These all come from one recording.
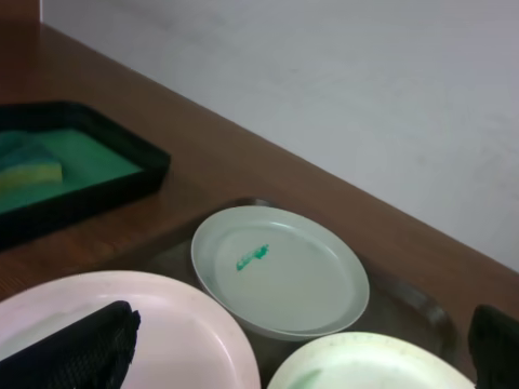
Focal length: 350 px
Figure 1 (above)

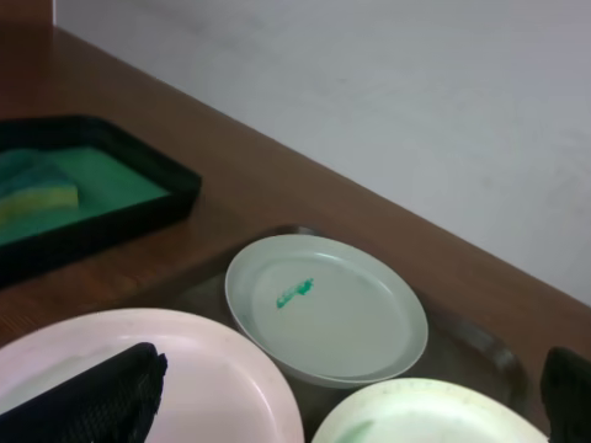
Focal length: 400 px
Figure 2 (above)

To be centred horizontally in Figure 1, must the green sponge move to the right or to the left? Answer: Right.
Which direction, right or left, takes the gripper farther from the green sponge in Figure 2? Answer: Right.
